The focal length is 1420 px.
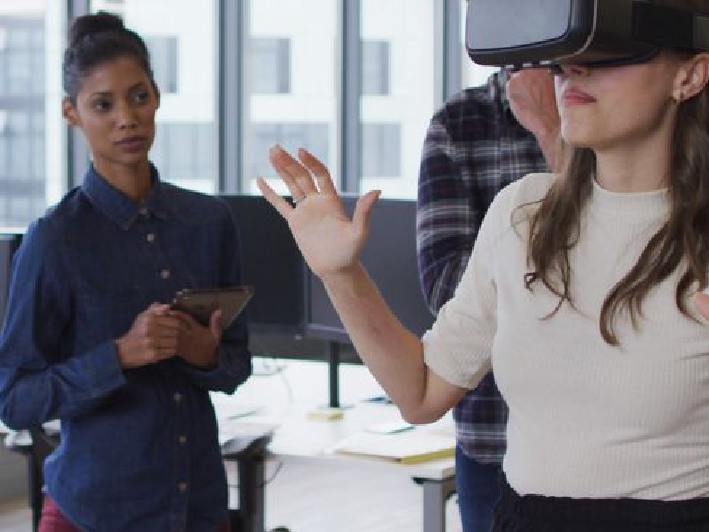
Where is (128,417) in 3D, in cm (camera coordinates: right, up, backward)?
(-41, -27, -253)

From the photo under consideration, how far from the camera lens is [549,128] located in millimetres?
2412

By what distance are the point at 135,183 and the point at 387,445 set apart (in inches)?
39.6

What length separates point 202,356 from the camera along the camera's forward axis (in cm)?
259

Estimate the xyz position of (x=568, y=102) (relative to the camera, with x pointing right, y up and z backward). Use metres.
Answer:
(0.25, 0.19, -1.68)

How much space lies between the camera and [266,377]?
4.68m

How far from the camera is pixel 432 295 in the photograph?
259 cm

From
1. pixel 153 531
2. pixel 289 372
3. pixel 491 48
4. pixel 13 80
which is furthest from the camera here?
pixel 13 80

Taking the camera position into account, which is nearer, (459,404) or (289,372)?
(459,404)

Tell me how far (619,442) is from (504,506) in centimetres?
19

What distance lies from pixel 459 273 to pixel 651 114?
858mm

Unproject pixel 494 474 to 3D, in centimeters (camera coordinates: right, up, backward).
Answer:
(25, -37, -257)

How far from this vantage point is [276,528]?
5.57 m

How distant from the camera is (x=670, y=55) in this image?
169 cm

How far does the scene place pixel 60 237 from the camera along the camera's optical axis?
2536 mm

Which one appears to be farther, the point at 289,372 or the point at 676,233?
the point at 289,372

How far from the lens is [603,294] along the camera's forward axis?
1684mm

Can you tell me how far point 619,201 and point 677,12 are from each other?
0.23 meters

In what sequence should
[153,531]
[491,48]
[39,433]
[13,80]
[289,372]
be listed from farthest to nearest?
[13,80], [289,372], [39,433], [153,531], [491,48]

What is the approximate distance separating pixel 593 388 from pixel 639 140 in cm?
30

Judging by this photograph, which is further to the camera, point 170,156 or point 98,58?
point 170,156

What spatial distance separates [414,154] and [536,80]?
22.2 ft

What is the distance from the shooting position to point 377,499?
622 centimetres
